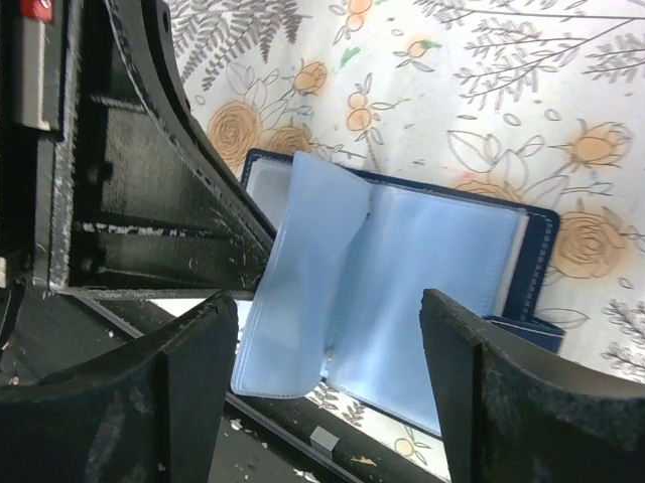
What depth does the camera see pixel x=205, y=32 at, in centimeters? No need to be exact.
27 centimeters.
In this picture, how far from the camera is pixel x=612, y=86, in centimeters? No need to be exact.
17 centimeters.
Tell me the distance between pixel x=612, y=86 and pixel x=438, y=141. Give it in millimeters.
69 millimeters.
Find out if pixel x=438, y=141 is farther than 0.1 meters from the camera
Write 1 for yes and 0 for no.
1
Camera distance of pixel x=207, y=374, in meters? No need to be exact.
0.11 meters.
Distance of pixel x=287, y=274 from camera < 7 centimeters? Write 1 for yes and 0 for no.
0
